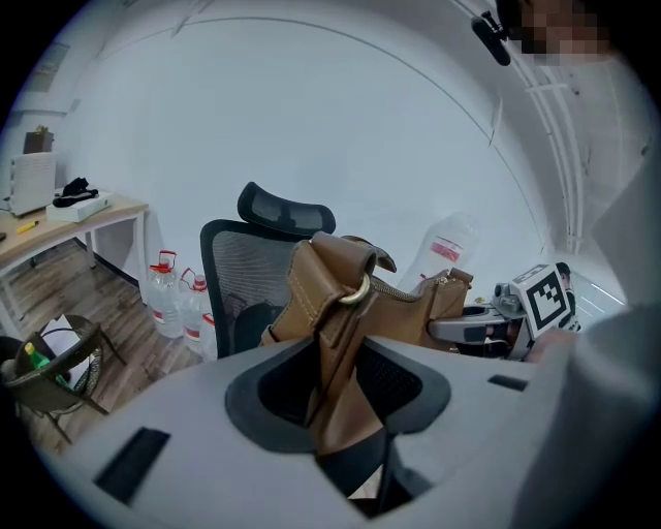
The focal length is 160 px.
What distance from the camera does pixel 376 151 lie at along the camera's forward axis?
2.294 feet

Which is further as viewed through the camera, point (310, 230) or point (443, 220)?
point (443, 220)

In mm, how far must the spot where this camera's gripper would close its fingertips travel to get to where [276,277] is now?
480

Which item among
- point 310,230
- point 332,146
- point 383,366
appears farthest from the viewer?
point 332,146

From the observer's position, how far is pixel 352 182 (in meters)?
0.748

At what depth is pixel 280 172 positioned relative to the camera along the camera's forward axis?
676 millimetres

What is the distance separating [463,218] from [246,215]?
1.055 meters

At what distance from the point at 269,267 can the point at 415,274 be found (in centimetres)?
87.5

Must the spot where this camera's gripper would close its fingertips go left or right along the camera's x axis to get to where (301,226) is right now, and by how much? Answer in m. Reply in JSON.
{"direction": "left", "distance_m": 0.120}

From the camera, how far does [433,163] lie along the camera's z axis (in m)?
0.755

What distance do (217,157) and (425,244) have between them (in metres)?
1.302

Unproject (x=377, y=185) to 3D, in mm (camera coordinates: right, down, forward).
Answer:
(244, -414, 771)

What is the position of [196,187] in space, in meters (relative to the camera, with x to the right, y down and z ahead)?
(-0.708, -0.391, 0.615)

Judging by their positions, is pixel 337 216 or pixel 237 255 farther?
pixel 337 216

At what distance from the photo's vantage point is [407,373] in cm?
6.6

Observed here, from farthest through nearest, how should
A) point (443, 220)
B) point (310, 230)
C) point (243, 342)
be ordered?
point (443, 220) → point (310, 230) → point (243, 342)

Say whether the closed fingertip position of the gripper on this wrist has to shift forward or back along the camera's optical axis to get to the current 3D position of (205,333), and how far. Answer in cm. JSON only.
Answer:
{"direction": "forward", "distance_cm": 40.0}

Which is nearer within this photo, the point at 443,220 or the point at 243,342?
the point at 243,342

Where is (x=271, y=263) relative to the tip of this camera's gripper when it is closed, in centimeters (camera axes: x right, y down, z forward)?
(-23.0, -4.7, 43.4)

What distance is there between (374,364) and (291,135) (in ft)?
2.906

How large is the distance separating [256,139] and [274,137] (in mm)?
88

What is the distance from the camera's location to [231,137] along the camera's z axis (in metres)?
0.565

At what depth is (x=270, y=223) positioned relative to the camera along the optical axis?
46.9cm

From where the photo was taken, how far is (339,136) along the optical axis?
64.9 cm

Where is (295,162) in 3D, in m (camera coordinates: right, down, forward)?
(-0.176, -0.484, 0.671)

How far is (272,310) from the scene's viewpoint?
507 millimetres

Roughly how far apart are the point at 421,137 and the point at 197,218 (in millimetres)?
1341
